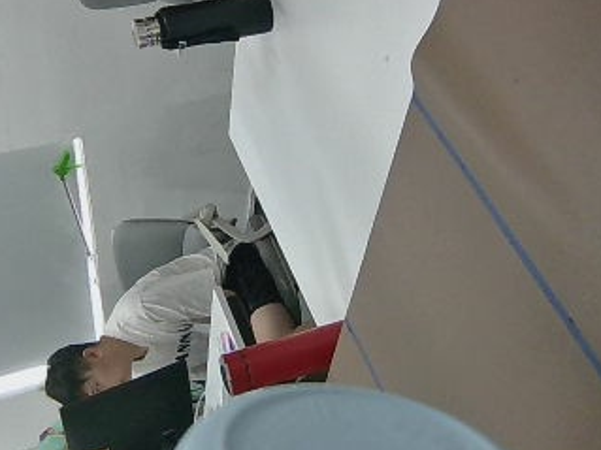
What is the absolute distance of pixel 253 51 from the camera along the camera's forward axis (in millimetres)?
1541

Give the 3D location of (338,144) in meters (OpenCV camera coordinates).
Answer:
(0.055, -0.120, 1.286)

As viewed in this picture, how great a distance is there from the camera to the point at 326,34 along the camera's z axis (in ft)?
4.034

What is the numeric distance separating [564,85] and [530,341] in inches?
9.05

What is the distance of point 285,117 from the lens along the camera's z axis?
4.807ft

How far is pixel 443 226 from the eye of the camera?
82.9cm

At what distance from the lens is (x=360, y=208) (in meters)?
1.267

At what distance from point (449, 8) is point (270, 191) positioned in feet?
3.070

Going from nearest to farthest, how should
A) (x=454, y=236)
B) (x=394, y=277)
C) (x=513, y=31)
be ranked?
(x=513, y=31)
(x=454, y=236)
(x=394, y=277)

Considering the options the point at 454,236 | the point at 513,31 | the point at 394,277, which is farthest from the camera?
the point at 394,277

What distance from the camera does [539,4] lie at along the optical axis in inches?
24.23

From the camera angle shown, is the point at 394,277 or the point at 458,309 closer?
the point at 458,309

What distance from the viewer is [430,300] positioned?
89.2 centimetres

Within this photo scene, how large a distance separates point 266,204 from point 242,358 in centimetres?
44.2

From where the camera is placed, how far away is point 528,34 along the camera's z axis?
63.6cm

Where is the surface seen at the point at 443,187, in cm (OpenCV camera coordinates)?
(13.1, -3.5, 81.0)

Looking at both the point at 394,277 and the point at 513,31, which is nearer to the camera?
the point at 513,31

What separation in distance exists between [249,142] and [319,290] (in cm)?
35.2

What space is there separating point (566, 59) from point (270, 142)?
992 millimetres

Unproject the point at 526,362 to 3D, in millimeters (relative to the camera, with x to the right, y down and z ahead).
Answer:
(189, 115, 753)

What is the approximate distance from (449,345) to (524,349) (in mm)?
137

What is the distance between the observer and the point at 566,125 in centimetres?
62.4
